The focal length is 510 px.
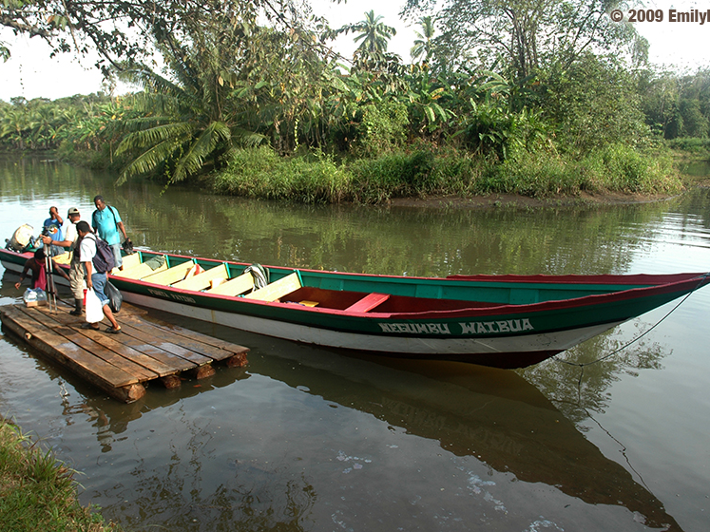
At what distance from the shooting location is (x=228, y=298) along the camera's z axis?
6.34m

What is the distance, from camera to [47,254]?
23.4 feet

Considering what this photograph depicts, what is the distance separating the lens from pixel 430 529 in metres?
3.37

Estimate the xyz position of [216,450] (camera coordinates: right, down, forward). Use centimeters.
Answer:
(-116, 154, 420)

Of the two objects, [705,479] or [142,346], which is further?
[142,346]

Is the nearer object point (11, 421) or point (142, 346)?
point (11, 421)

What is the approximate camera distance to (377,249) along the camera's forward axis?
11.5 m

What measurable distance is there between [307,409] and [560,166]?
1597cm

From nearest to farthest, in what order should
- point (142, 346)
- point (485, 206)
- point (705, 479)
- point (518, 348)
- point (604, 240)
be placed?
point (705, 479)
point (518, 348)
point (142, 346)
point (604, 240)
point (485, 206)

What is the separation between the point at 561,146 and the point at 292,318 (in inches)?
662

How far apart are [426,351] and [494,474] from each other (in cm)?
158

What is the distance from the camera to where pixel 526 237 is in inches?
498

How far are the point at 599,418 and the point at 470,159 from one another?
14.5 metres

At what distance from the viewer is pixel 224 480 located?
12.6 ft

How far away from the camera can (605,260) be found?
10135mm

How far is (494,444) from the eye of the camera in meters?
4.39

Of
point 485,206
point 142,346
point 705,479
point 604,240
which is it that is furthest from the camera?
point 485,206

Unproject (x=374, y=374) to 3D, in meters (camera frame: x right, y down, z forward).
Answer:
(0.21, 1.22, 5.64)

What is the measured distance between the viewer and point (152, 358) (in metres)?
5.40

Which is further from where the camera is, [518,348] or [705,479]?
[518,348]

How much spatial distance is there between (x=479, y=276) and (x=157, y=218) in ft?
43.2

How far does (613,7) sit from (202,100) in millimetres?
16748

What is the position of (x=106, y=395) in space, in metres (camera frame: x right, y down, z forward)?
(-2.52, 1.32, 5.12)
